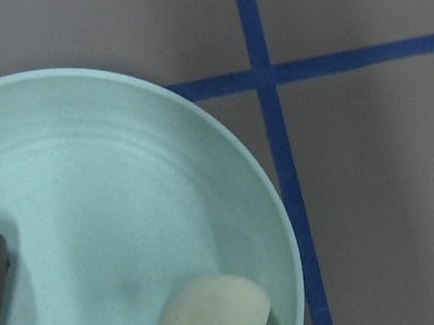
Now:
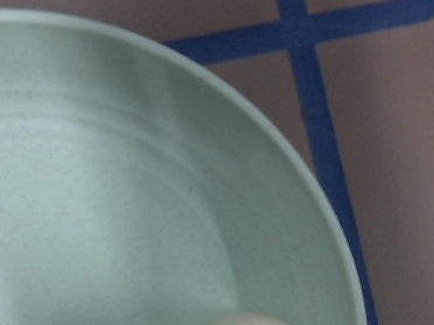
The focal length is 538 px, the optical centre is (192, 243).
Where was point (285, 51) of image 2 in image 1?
[255, 90]
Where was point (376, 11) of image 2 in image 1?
[320, 62]
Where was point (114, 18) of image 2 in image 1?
[137, 70]
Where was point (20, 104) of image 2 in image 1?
[74, 126]
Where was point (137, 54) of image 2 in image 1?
[150, 94]
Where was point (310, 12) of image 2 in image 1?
[272, 63]
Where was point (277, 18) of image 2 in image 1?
[249, 68]
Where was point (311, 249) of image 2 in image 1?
[266, 225]
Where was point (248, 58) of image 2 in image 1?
[228, 96]
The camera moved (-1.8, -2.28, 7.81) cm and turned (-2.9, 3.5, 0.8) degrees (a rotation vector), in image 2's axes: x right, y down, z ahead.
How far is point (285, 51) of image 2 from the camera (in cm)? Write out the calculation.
In image 1: (255, 90)
Lens distortion: small
Without the rotation = (255, 90) rotated by (2.9, -3.5, -0.8) degrees = (220, 60)
Disparity in x = 220 - 285 = -65 px
Pixels from centre = 220 - 192 = 28 px
Depth = (focal length * move right - pixels from centre * move ahead) / disparity = (538 * (-1.8) - 28 * 7.81) / (-65) = (-968.4 - 218.68) / (-65) = -1187.08 / (-65) = 18.3 cm
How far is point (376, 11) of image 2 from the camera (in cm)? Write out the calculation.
In image 1: (320, 62)
Lens distortion: small
Without the rotation = (320, 62) rotated by (2.9, -3.5, -0.8) degrees = (285, 32)
Disparity in x = 285 - 376 = -91 px
Pixels from centre = 285 - 192 = 93 px
Depth = (focal length * move right - pixels from centre * move ahead) / disparity = (538 * (-1.8) - 93 * 7.81) / (-91) = (-968.4 - 726.33) / (-91) = -1694.73 / (-91) = 18.6 cm
